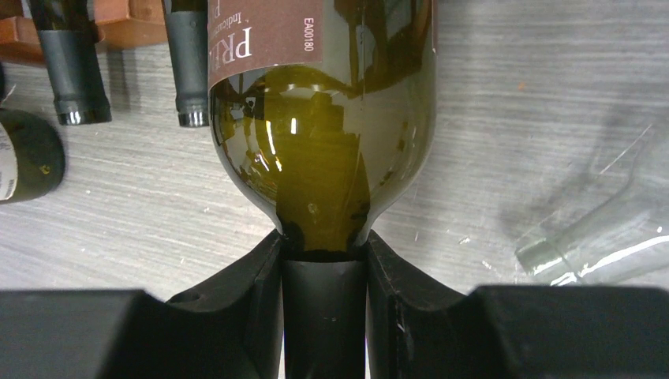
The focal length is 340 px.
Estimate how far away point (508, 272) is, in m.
0.179
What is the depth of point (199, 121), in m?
0.182
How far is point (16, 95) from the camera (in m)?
0.284
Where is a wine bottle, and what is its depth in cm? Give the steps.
Pixel: (31, 146)
Endpoints: (32, 114), (32, 198)
Span in the image = 198 − 114 = 84 px
True span ≈ 6.6 cm
Depth = focal length × true span / span in the image = 340 × 6.6 / 84 = 26.7 cm
